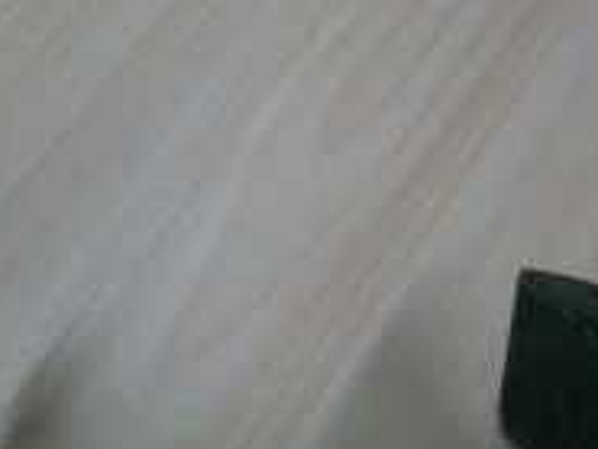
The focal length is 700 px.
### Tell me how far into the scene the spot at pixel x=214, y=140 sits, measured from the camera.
0.135 meters

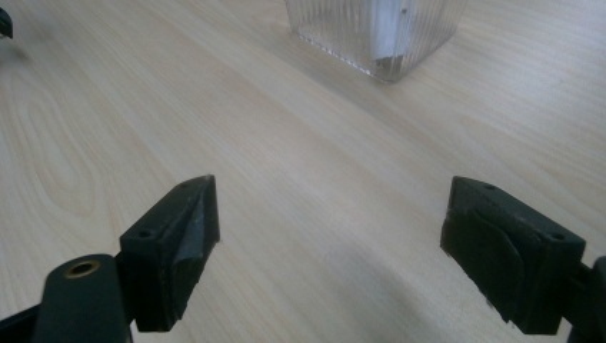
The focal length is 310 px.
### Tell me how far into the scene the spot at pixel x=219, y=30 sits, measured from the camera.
0.257 meters

